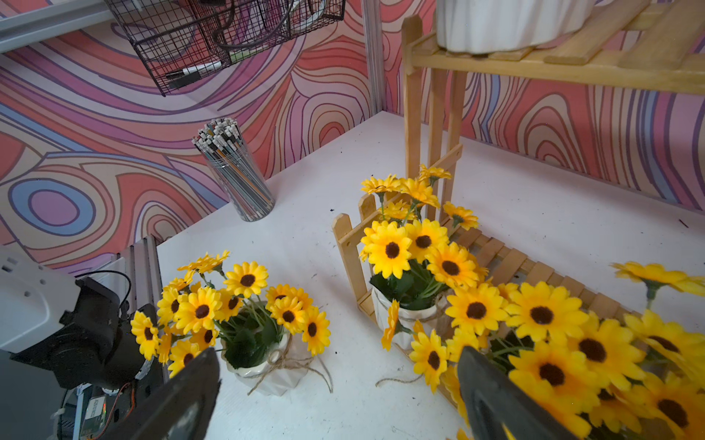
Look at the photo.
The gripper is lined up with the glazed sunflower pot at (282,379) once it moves seven centimetres to the left and nineteen centimetres down.
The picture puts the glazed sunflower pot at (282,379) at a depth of twenty-eight centimetres.
